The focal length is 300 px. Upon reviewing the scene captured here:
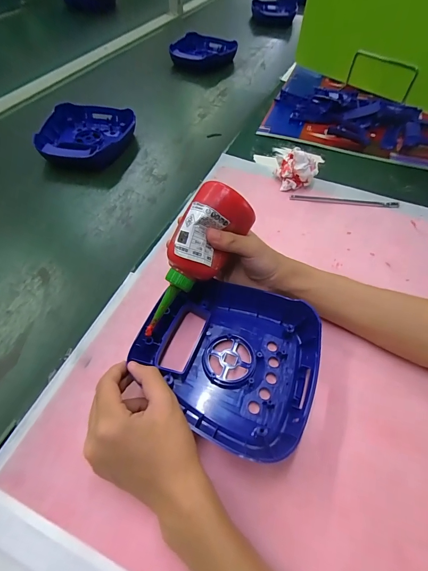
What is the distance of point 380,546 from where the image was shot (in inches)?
10.06

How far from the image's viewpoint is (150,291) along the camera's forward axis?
1.268 feet

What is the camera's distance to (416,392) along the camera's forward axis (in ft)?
1.07

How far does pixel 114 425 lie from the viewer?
0.22m

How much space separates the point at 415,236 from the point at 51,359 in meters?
0.54

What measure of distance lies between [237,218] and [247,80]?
69.7 cm

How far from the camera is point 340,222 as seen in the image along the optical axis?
1.601 ft

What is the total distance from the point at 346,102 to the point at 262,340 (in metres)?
0.61

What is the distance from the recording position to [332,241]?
0.46 meters

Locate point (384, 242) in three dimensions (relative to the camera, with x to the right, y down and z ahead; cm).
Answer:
(25.7, -6.6, 46.9)

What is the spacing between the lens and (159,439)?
23.6cm

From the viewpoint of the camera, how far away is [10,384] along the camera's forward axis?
0.32 metres

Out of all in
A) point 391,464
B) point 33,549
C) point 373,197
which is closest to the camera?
point 33,549

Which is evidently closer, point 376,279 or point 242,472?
point 242,472

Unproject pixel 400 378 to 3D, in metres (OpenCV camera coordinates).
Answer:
(0.199, 0.099, 0.337)

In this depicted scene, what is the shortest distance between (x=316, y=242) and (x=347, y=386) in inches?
8.60

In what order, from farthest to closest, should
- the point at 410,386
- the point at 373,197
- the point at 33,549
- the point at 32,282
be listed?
the point at 373,197 > the point at 32,282 > the point at 410,386 > the point at 33,549

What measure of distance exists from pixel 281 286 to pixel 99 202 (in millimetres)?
334

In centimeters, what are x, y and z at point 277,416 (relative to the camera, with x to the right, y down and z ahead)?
(6.2, 12.8, 30.2)

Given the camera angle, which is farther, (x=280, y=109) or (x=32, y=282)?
(x=280, y=109)

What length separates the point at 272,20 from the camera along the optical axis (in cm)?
108.6

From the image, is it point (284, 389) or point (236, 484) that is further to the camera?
point (284, 389)

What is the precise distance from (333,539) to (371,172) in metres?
0.57
